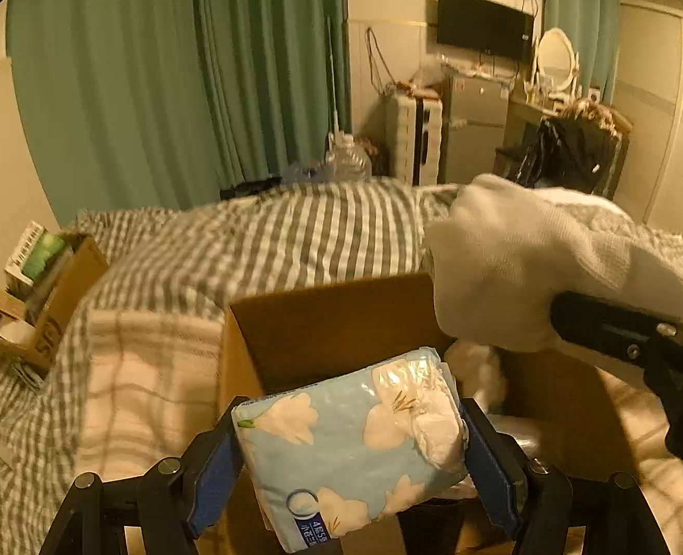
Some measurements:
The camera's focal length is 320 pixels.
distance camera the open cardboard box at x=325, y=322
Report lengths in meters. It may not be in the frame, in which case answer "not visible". 0.208
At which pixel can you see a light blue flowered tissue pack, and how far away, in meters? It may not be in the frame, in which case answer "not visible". x=351, y=441, 0.086 m
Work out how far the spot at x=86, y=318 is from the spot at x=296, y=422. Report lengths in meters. 0.323
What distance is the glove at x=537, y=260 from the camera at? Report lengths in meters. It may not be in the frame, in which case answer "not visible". 0.094
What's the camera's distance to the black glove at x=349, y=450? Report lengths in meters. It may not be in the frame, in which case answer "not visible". not visible
